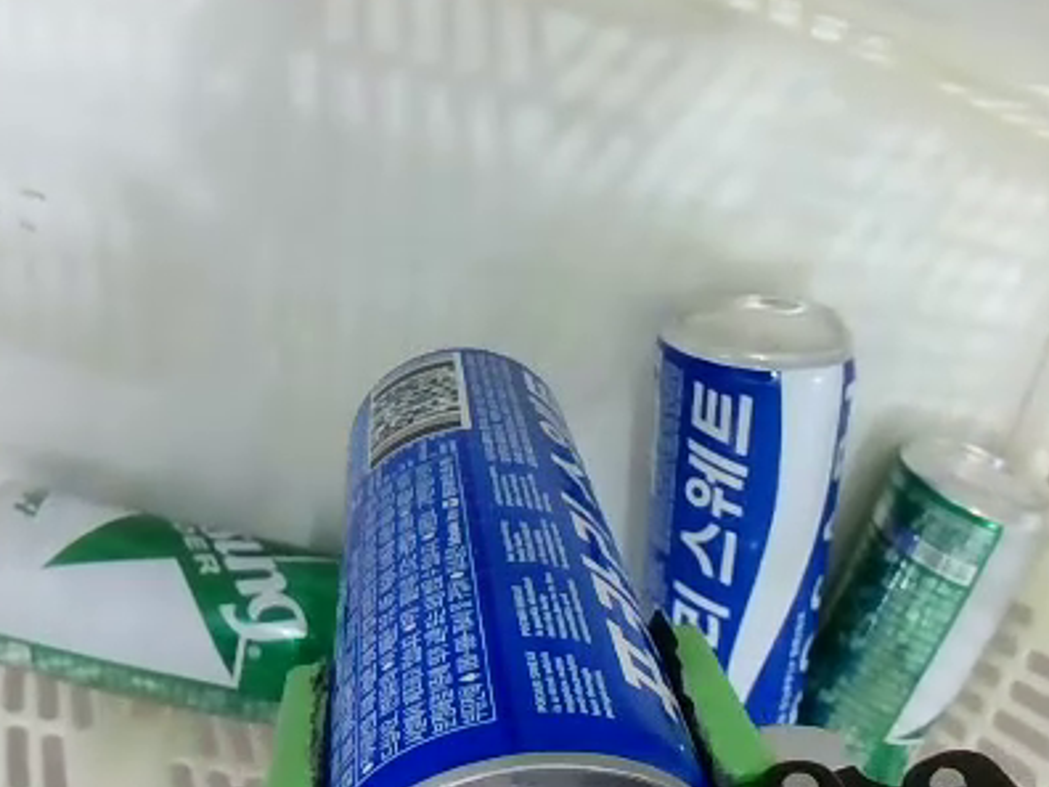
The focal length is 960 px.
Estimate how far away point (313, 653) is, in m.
0.25
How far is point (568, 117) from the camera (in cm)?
23.9
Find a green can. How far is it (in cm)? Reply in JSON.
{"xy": [915, 586], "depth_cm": 25.5}
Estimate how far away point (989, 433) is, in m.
0.28
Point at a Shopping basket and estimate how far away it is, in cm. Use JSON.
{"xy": [144, 133], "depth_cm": 23.5}
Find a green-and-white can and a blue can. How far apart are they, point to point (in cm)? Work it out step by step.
Green-and-white can: pixel (133, 602), depth ≈ 24.3 cm
Blue can: pixel (507, 639), depth ≈ 12.3 cm
Offset across the image ≈ 9.5 cm
Depth offset = 24.3 - 12.3 = 12.0 cm
Straight-line distance = √(offset across the image² + depth offset²) = √(9.5² + 12.0²) = 15.3 cm
